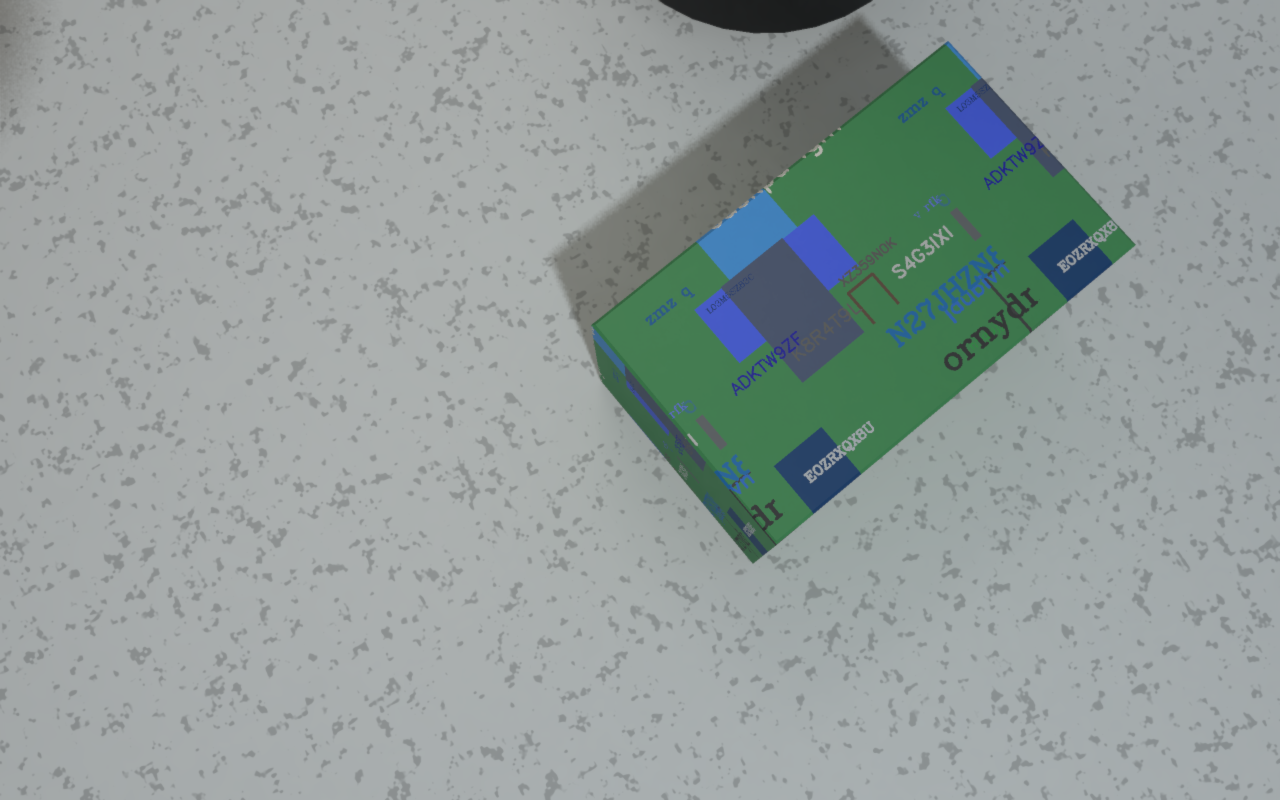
* **closer to camera (point (x=1185, y=164) vs point (x=842, y=132)):** Point (x=842, y=132).
* **deeper object, point (x=808, y=283) vs point (x=213, y=139):** Point (x=213, y=139).
* **est. distance the box at pixel (x=852, y=299) to point (x=842, y=132):** 43 mm.
* **the box at pixel (x=852, y=299) distance from viewpoint:** 339 mm.
* **point-to-point distance point (x=213, y=139)–point (x=1168, y=754):** 336 mm.
* **point (x=1168, y=754) depth (from camera):** 390 mm.
